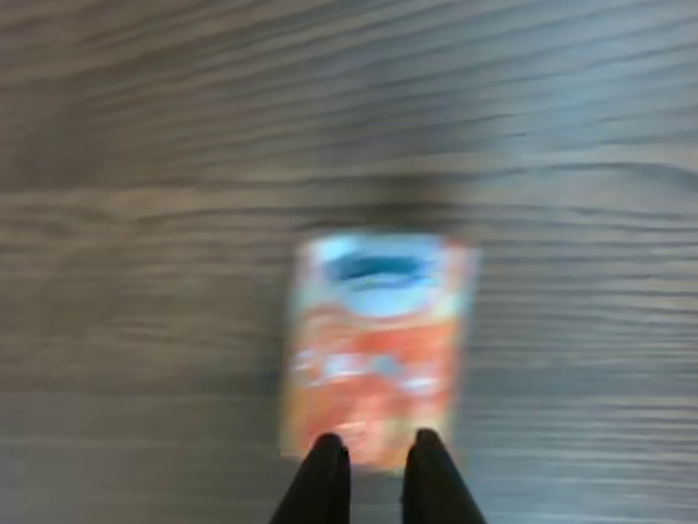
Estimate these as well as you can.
Q1. What is the distance between the flat orange sachet located at (375, 347) and point (523, 142), measured point to point?
A1. 8.6 centimeters

Q2. Find the depth of the flat orange sachet located at (375, 347).
A2. 15.1 centimeters

Q3. From this vantage point, how far off is point (553, 352)?
A3. 19.3 centimeters

Q4. At what distance from the camera does point (221, 507) appear?
A4. 22.2 centimeters

Q5. Point (553, 169) — depth?
A5. 18.5 centimeters

Q6. What's the spatial distance between point (221, 507) and point (164, 219)?
A6. 11.1 centimeters

